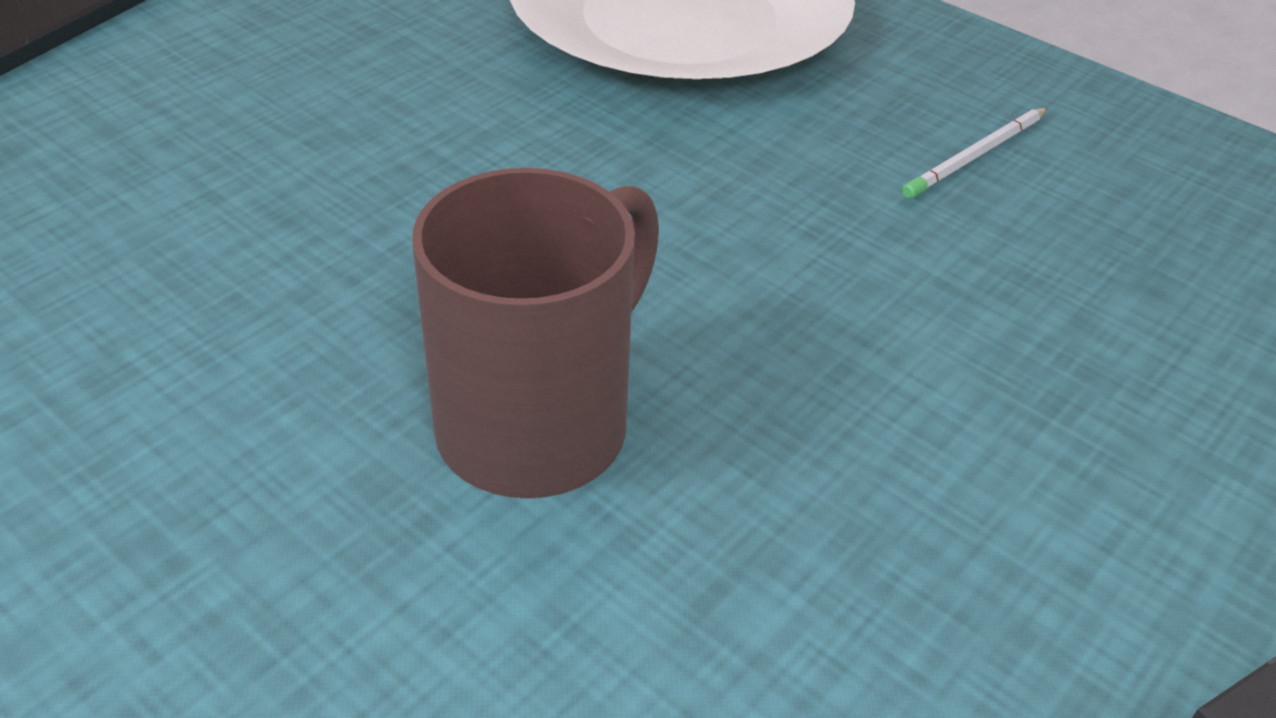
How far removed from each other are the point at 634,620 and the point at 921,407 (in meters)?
0.152

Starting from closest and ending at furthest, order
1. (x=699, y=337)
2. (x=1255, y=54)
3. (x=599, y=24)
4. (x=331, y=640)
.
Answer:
(x=331, y=640) < (x=699, y=337) < (x=599, y=24) < (x=1255, y=54)

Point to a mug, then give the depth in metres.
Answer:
[530,357], 0.401 metres

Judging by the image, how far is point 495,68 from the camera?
66.2cm

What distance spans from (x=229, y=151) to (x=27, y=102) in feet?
0.379

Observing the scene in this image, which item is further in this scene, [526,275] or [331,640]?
[526,275]

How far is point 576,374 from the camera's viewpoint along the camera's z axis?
1.355ft

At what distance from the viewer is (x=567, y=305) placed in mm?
390

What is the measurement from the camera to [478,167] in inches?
23.49

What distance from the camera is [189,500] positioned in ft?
1.454

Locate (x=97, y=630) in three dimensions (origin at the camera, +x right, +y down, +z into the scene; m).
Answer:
(-0.175, 0.088, 0.403)

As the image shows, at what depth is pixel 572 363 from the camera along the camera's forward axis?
1.340 feet

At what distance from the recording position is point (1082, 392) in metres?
0.499

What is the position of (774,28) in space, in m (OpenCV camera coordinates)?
(0.076, -0.185, 0.696)

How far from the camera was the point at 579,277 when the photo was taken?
46.2 cm

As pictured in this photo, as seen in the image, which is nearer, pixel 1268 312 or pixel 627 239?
pixel 627 239

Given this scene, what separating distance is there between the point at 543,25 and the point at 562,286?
24.7 centimetres
